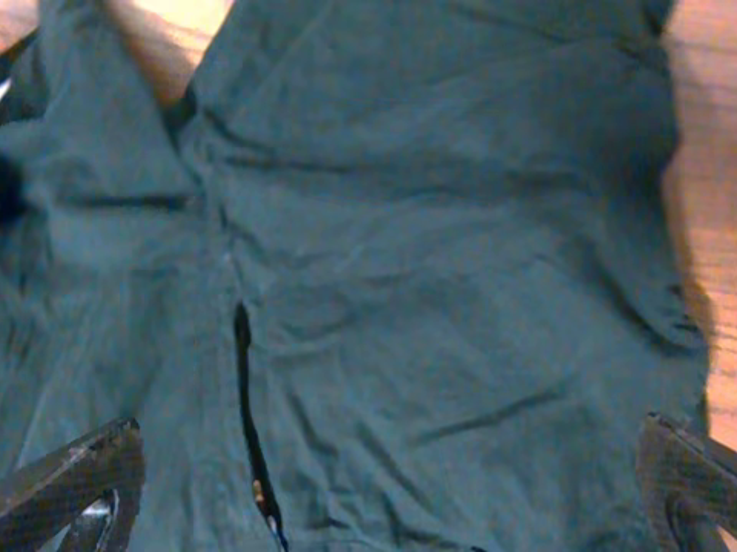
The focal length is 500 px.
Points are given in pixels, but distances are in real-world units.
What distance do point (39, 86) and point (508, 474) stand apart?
0.45 metres

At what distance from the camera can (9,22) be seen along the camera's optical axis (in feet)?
1.42

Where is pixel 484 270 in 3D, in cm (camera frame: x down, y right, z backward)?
(-0.3, 6.3, -26.8)

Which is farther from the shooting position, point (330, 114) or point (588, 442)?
point (330, 114)

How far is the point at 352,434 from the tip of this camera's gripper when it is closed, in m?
0.20

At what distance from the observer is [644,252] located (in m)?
0.24

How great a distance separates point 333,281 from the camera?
0.30 m

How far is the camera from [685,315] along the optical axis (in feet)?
0.76

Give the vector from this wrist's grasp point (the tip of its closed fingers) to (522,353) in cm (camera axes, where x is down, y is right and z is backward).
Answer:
(0.6, 7.7, -16.2)

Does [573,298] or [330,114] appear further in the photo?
[330,114]

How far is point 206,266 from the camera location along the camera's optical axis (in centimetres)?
33.3

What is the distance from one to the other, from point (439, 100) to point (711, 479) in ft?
0.84

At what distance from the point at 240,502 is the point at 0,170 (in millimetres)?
319

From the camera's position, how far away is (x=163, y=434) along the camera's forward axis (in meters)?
0.33

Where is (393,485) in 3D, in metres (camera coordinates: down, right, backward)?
(0.115, 0.014, -0.272)

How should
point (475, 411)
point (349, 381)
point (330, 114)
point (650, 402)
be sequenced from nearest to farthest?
point (650, 402), point (475, 411), point (349, 381), point (330, 114)

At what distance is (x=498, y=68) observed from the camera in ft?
0.91

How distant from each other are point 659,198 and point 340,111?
0.617ft

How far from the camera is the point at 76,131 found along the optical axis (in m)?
0.38

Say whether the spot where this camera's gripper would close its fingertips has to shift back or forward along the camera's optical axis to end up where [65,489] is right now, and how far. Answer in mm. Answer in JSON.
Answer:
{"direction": "back", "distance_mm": 19}

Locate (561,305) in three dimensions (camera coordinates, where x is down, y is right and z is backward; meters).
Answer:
(0.015, 0.099, -0.253)

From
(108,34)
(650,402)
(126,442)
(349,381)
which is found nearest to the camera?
(126,442)

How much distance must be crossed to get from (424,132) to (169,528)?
28.6cm

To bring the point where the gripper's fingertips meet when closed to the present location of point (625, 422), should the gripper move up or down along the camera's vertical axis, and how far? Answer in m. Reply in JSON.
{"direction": "down", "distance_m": 0.037}

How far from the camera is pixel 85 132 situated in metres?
0.38

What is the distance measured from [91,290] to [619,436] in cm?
35.2
